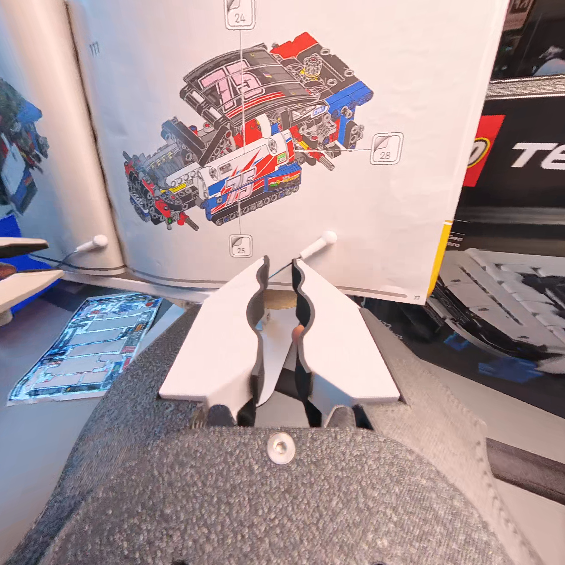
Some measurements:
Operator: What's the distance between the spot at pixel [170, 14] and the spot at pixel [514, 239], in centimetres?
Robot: 25 cm
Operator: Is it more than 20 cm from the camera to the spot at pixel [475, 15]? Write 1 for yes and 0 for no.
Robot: 0
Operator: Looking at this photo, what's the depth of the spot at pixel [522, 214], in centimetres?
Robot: 15 cm, roughly.
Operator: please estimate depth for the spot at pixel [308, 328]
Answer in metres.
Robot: About 0.09 m.
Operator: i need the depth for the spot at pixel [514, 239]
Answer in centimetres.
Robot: 16 cm.
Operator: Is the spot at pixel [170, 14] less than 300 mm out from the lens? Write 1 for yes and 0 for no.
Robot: 1
